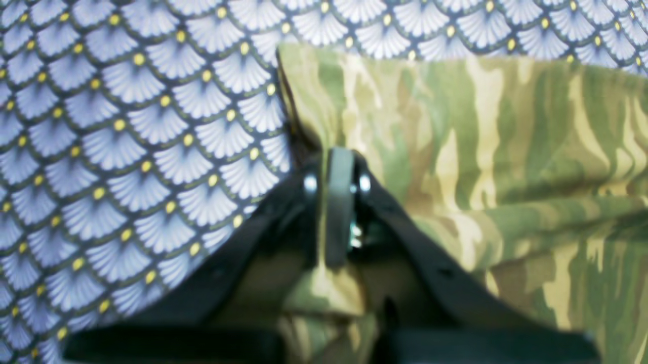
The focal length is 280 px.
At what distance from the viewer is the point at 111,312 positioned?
0.150m

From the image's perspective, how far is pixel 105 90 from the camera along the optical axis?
0.159 meters

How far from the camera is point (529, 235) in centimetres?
13.6

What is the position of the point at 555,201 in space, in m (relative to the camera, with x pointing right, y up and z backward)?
(0.120, -0.009, -0.144)

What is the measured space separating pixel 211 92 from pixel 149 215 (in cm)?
7.9

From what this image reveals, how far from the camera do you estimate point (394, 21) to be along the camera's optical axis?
165 millimetres

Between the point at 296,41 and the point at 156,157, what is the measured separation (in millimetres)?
107

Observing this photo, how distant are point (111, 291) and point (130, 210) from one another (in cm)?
4.6

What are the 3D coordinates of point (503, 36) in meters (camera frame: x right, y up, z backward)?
(0.105, 0.089, -0.164)

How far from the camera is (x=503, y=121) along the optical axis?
0.480 feet

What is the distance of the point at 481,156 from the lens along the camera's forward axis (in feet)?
0.477

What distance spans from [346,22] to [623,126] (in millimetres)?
166

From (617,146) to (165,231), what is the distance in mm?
253

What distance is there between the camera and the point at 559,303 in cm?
14.2

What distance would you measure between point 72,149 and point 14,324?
4.03 inches

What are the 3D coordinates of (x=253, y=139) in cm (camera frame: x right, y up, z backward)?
(-4.4, 2.6, -16.0)

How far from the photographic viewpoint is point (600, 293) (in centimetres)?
14.3

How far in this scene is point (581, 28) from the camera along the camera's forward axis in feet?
0.538
